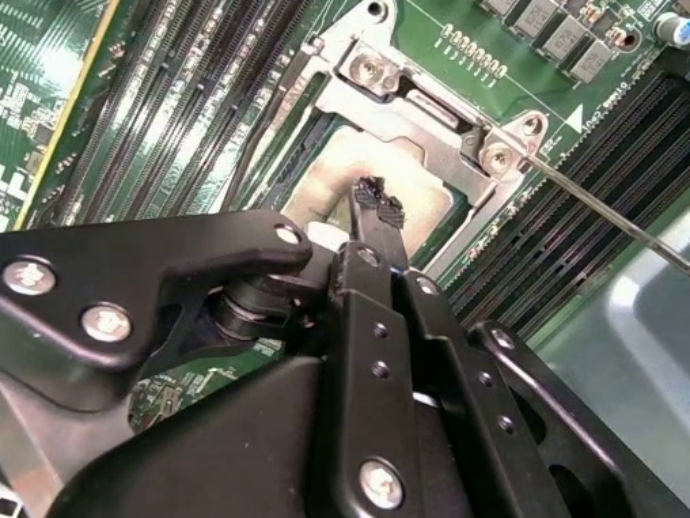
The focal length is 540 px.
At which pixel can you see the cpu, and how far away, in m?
(330, 185), 0.154 m

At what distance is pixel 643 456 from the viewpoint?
0.154 meters

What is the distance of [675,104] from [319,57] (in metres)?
0.100

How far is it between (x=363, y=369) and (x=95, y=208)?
0.112 metres

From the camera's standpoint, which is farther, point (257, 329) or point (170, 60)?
point (170, 60)

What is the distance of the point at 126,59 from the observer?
0.134 m

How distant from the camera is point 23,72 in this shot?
13.8cm

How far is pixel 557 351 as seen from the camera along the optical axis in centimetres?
19.5

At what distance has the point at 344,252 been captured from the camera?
12.3 cm

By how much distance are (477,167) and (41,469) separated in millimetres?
132

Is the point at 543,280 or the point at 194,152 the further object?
the point at 543,280

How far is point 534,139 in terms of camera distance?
15.8 centimetres

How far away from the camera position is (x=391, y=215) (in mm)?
153

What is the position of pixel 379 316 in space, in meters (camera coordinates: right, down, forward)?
(0.006, 0.011, 0.100)

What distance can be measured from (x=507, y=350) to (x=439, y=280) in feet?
0.211

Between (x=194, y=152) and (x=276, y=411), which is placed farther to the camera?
(x=194, y=152)

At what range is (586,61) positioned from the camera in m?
0.141

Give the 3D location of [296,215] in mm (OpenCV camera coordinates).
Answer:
(-14, -13, 158)
